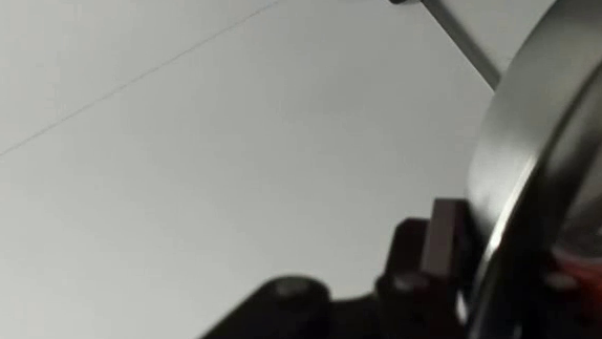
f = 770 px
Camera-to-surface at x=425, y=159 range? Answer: 1.5 metres.
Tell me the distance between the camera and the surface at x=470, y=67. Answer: 1.5 metres.
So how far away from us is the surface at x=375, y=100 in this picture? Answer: 1.5 metres.
